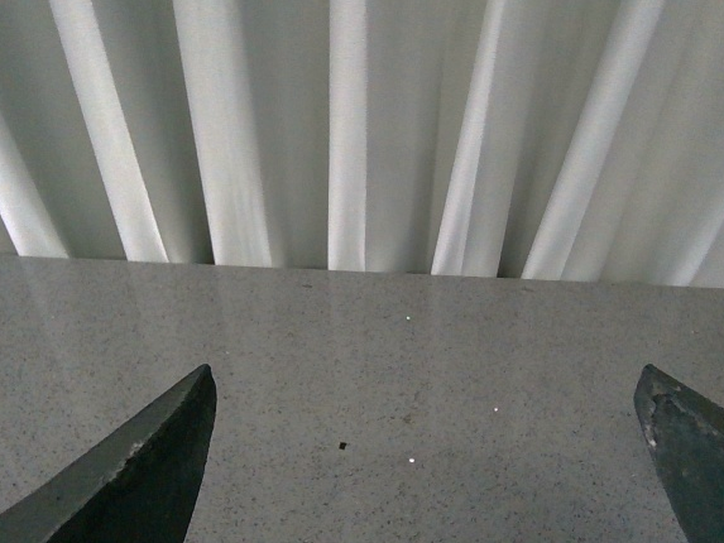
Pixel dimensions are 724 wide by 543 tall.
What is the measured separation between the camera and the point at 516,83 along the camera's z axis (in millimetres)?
511

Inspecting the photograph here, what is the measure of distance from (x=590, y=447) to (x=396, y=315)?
24.4 cm

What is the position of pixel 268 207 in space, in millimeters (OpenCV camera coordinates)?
(-113, -77, 615)

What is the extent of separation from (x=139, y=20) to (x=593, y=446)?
59.8cm

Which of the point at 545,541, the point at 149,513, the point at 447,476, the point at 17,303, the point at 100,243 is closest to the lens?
the point at 149,513

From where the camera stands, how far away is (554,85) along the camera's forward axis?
542mm

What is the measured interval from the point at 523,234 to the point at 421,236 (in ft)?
0.427

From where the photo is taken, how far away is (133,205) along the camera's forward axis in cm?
61.4

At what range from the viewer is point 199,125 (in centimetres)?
55.9

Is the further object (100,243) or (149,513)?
(100,243)

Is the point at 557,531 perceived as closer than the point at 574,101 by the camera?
Yes

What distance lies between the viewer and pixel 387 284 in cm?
63.6

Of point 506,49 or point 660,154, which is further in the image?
point 660,154

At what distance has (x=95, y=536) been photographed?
6.3 centimetres

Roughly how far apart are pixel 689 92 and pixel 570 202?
0.161 meters

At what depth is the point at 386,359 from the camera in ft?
1.691

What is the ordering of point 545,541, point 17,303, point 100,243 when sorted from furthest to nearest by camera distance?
1. point 100,243
2. point 17,303
3. point 545,541

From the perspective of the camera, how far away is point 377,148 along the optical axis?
56.1 centimetres

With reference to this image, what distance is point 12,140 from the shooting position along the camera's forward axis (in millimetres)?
590

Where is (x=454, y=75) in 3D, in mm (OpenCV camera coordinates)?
(99, -211, 540)

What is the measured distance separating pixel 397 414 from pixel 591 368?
21.3cm

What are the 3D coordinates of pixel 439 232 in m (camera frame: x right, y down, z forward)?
(0.098, -0.049, 0.642)

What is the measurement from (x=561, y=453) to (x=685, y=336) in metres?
0.254
